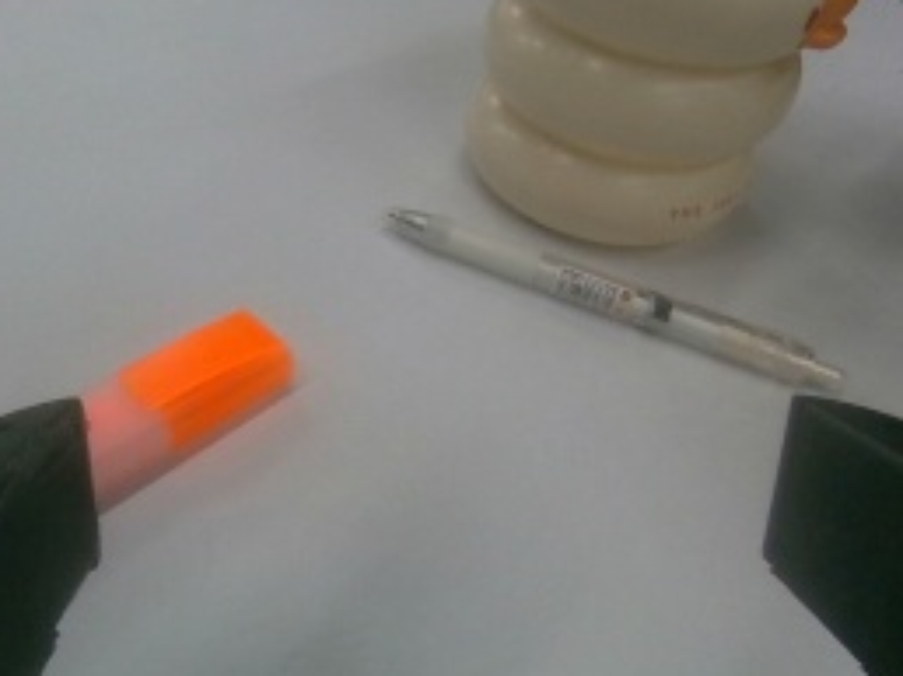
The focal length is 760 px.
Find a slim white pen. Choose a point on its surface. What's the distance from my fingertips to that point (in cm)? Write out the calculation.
Where the fingertips would meet: pixel (421, 432), depth ≈ 11.4 cm
Slim white pen: pixel (747, 345), depth ≈ 22.8 cm
Forward = object depth - fingertip depth = 22.8 - 11.4 = 11.4 cm
Right of the fingertips ≈ 10.8 cm
Down from the fingertips ≈ -1.9 cm
Straight-line distance = √(forward² + right² + down²) = √(11.4² + 10.8² + (-1.9)²) = 15.8 cm
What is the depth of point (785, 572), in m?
0.09
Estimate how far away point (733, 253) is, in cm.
27.3
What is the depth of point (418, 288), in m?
0.24
